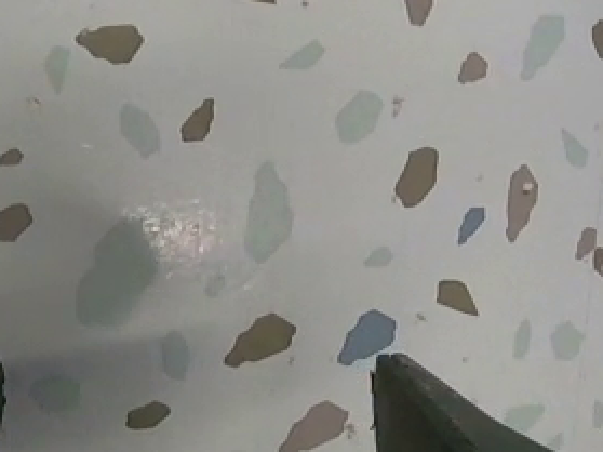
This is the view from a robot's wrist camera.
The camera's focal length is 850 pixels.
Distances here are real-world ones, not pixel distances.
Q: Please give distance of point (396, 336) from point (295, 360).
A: 1.2 inches
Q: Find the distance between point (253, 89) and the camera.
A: 7.2 inches
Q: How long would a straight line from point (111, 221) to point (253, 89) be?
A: 1.7 inches
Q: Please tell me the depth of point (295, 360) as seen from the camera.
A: 8.0 inches
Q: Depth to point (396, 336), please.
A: 8.7 inches
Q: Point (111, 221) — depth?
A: 6.6 inches
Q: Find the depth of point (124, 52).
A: 6.4 inches
